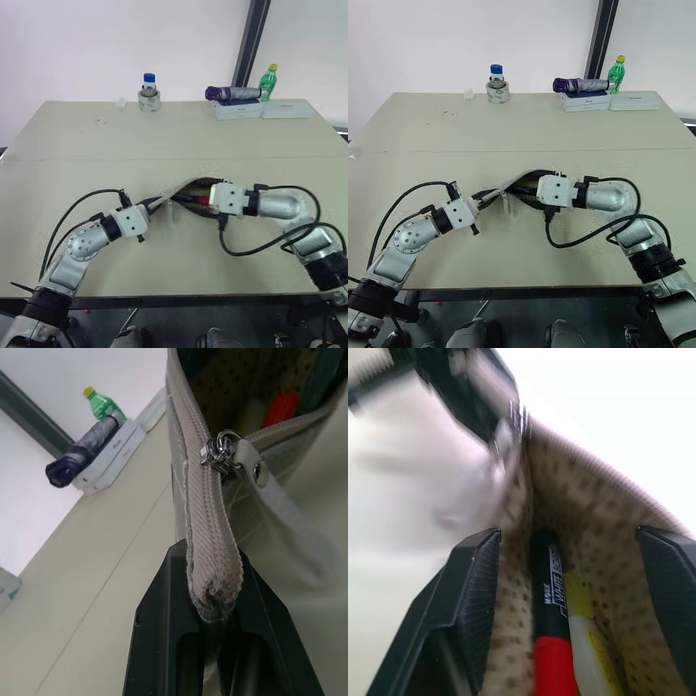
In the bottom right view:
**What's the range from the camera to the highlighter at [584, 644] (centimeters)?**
11.8 cm.

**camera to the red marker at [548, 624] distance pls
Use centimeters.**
11.5 cm.

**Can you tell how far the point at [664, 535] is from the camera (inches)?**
3.2 in.

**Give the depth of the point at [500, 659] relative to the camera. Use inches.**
3.7 in.

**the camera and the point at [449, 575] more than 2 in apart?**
Yes.

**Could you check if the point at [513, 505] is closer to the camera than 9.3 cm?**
No.

